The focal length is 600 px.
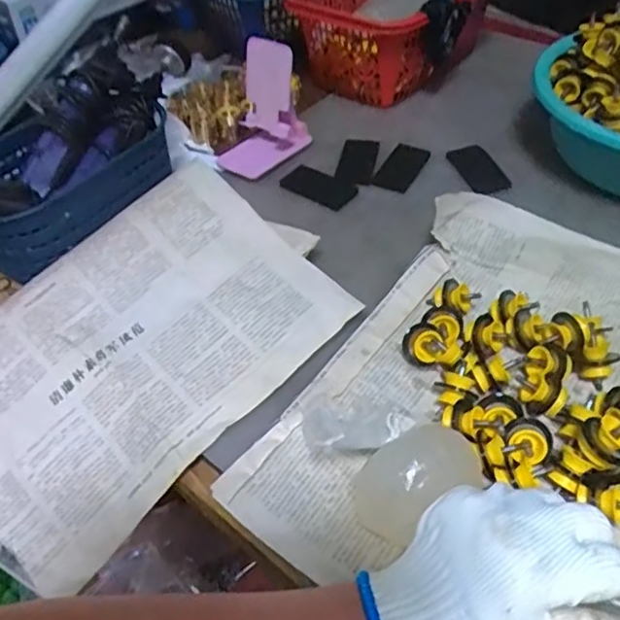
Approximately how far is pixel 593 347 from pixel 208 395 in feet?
0.98

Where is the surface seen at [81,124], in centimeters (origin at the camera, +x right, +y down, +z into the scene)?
(-23.9, -19.3, 62.1)

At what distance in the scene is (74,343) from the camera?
0.50 m

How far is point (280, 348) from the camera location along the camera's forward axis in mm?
487

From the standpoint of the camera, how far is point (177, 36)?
85.3cm

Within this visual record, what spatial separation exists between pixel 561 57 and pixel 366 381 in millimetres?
427

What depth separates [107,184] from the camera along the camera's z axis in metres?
0.56

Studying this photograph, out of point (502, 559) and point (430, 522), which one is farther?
point (430, 522)

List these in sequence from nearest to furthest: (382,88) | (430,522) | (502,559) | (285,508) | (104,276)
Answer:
(502,559) → (430,522) → (285,508) → (104,276) → (382,88)

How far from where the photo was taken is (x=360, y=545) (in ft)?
1.28

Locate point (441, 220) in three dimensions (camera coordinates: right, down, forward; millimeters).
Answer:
(120, -82, 544)

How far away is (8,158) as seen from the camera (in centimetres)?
60.6

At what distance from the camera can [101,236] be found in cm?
54.5

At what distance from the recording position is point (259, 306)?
510mm

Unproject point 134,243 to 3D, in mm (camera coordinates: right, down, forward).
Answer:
(-156, -59, 529)

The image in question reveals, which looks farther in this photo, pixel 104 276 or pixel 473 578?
pixel 104 276

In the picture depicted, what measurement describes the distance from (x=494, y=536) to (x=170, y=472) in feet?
0.79

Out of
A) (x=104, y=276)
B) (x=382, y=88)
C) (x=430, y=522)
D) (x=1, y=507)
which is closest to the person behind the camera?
(x=430, y=522)

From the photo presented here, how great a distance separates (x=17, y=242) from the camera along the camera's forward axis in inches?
20.87

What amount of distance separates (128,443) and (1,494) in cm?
10.6

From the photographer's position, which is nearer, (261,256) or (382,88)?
(261,256)

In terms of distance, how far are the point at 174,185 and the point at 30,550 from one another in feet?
1.09

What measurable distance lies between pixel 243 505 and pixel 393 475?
0.11m
